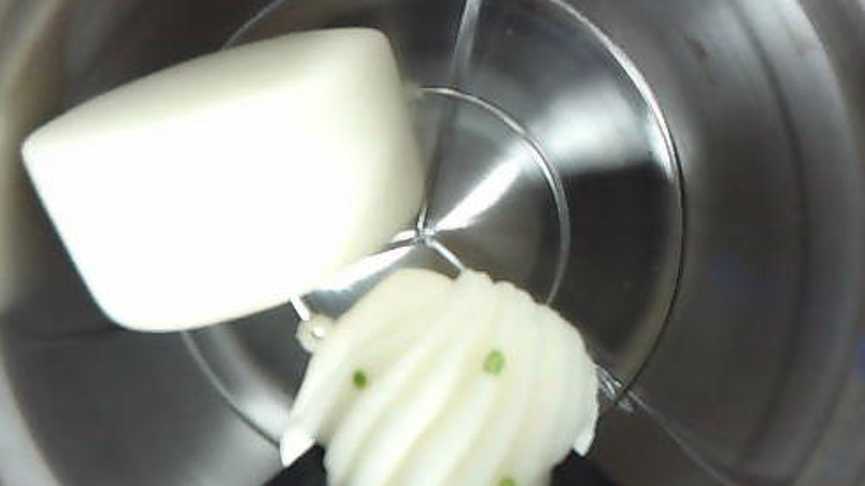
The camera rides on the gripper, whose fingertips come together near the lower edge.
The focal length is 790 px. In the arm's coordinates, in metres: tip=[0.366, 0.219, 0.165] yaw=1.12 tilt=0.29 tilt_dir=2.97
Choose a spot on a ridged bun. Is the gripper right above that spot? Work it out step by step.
Ridged bun: pixel (446, 456)
Where the gripper would land: (439, 466)
Gap right in the picture ≈ 0.002 m
Gap up in the picture ≈ 0.008 m
Picture right, in the arm's axes = (cos(yaw), sin(yaw)) = (cos(1.12), sin(1.12)) = (0.436, 0.900)
Picture up, in the arm's axes = (-sin(yaw), cos(yaw)) = (-0.900, 0.436)
Move = gap right × picture right + gap up × picture up = 0.002 × (0.436, 0.900) + 0.008 × (-0.900, 0.436) = (-0.006, 0.005) m
Goal = tip + move = (0.366, 0.219) + (-0.006, 0.005) = (0.360, 0.224) m
Length of the move = √((-0.006)² + 0.005²) = 0.008 m
Lined up (within 0.02 m)? 0.008 < 0.02, so yes
